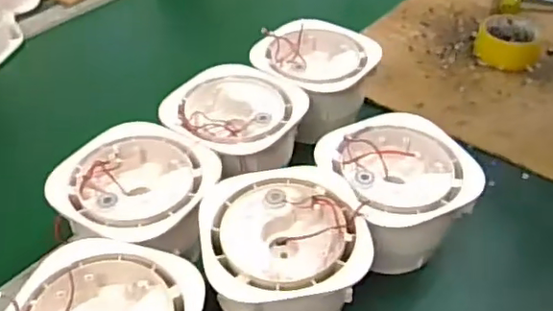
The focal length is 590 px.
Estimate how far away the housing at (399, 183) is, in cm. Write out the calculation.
Edges: (344, 126), (420, 267)
Actual size ~ 16.1 cm
Size in the image = sqrt((420 - 344)**2 + (267 - 126)**2) = 160 px
Distance = focal length * actual size / size in the image = 590 * 16.1 / 160 = 59.4 cm
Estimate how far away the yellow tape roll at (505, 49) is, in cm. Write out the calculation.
Edges: (473, 43), (542, 43)
Actual size ~ 10.4 cm
Size in the image = 542 - 473 = 69 px
Distance = focal length * actual size / size in the image = 590 * 10.4 / 69 = 88.9 cm
